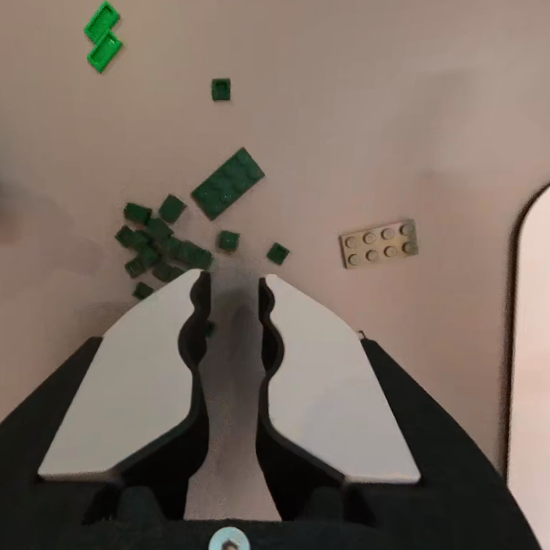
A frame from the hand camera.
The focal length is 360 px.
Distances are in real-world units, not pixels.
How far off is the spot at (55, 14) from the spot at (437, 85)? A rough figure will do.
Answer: Roughly 17 centimeters in a straight line.
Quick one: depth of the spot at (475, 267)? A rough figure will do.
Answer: Maybe 18 centimeters.
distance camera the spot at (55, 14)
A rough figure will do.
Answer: Approximately 16 centimeters.
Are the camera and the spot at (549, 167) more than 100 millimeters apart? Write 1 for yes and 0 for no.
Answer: 1
